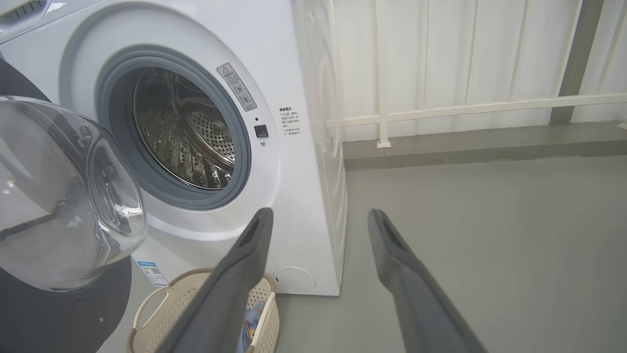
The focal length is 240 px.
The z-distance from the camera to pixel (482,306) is 0.529 m.
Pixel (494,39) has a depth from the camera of 0.950 m.
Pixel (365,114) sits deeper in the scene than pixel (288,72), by 0.802 m.
